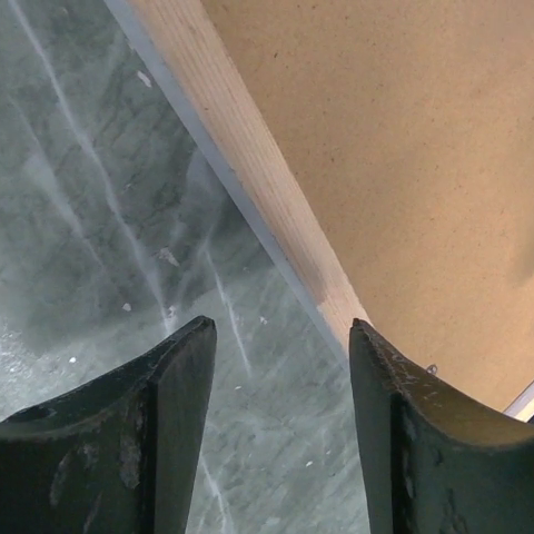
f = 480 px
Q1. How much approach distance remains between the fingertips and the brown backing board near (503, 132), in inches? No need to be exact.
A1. Close to 3 in.

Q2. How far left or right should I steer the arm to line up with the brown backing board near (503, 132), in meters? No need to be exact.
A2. Probably 0.08 m right.

